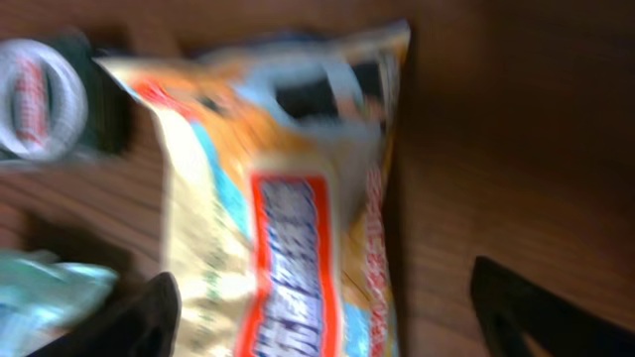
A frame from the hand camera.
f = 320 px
Q: Looking at this frame, how far are the fingertips from the crinkled turquoise plastic packet @ (54, 293) in centimeters? Just the number.
A: 14.8
